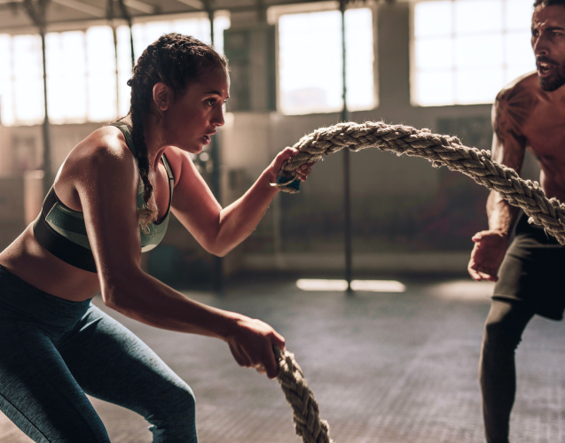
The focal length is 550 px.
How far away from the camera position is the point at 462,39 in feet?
17.8

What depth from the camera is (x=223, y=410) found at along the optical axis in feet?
7.77

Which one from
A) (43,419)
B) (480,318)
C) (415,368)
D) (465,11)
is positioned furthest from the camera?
(465,11)

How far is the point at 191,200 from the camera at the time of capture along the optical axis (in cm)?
125

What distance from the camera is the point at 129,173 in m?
0.88

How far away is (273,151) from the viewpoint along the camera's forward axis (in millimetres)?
5660

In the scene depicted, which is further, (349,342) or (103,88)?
(103,88)

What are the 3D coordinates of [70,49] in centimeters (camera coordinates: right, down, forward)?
(-235, -191, 607)

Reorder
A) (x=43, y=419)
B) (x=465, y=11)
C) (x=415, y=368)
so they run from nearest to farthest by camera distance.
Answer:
(x=43, y=419) < (x=415, y=368) < (x=465, y=11)

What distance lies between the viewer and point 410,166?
5492 mm

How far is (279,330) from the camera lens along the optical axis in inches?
142

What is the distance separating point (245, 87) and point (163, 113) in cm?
475

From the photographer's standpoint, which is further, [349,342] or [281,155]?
[349,342]

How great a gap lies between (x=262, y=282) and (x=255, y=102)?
6.02 ft

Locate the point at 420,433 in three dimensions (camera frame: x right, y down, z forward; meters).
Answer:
(0.53, 0.81, 2.08)

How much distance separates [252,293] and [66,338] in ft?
12.5

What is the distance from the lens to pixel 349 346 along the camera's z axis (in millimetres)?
3215

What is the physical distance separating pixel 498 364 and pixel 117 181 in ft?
3.49

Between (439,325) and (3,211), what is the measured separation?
14.7 ft

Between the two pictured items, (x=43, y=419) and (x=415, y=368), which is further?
(x=415, y=368)

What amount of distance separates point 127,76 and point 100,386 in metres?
4.65

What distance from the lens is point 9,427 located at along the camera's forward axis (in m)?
2.25

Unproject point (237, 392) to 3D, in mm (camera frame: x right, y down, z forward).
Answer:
(-213, 804, 2586)
